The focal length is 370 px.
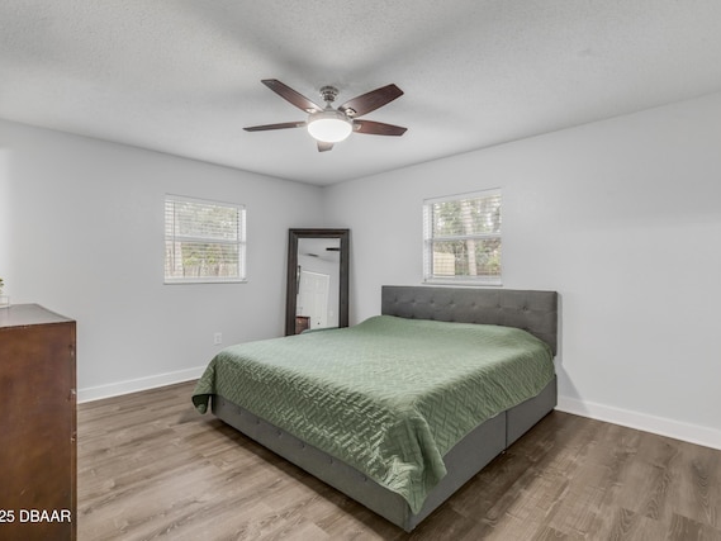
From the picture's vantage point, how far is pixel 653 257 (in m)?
2.74

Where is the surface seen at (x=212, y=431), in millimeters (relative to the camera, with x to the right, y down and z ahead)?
(-1118, 1220, 2852)

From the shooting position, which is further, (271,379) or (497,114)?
(497,114)

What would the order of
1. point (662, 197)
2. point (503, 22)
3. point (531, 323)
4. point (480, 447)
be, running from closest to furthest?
point (503, 22) < point (480, 447) < point (662, 197) < point (531, 323)

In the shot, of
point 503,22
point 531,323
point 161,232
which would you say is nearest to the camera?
point 503,22

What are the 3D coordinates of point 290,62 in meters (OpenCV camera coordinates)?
(-0.40, -1.22, 2.19)

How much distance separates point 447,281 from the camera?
13.3 ft

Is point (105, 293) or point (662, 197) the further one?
point (105, 293)

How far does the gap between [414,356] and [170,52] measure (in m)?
2.43

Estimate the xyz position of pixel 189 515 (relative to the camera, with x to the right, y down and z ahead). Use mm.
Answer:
(-849, 1220, 1880)

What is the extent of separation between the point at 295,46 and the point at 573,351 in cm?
312

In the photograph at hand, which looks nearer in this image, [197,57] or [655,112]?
[197,57]

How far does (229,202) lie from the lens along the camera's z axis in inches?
177

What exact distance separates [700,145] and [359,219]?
11.3 feet

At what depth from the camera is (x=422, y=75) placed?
2318mm

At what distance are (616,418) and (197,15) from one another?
3.89m

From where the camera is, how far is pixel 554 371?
3.19 meters

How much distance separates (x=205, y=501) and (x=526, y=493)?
173 cm

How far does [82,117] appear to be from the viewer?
3.04m

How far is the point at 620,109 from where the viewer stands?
277 centimetres

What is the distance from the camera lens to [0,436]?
1.26 metres

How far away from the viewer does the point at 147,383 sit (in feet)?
12.6

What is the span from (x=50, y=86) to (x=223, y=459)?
2730mm
